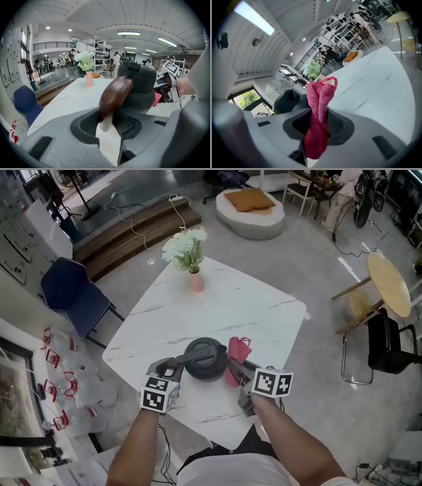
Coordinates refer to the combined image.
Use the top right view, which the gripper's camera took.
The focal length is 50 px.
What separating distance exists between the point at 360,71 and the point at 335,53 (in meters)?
2.369

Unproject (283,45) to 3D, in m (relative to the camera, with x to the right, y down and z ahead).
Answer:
(-1.663, -1.748, 1.665)

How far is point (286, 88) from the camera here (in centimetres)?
156.1

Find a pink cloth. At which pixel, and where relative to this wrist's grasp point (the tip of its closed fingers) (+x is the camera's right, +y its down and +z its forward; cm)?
[319,110], offset (0.7, -0.3, -2.0)

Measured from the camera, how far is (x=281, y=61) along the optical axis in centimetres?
209.5

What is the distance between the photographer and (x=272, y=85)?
119.2cm

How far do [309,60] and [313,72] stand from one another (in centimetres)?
11.6

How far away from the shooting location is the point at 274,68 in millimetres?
2029

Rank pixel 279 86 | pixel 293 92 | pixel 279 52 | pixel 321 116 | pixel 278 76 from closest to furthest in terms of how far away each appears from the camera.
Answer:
pixel 321 116, pixel 293 92, pixel 279 86, pixel 279 52, pixel 278 76

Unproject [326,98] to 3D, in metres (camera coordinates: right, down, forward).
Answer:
(0.014, 0.028, 0.090)

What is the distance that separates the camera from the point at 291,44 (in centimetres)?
182.7

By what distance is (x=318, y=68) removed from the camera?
1.394 ft

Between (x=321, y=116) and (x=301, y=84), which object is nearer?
(x=321, y=116)

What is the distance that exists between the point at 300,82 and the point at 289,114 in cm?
368.6

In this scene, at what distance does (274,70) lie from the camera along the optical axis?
208.2 cm

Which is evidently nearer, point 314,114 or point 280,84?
point 314,114

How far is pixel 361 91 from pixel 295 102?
0.765ft

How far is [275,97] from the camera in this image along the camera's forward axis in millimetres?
1170
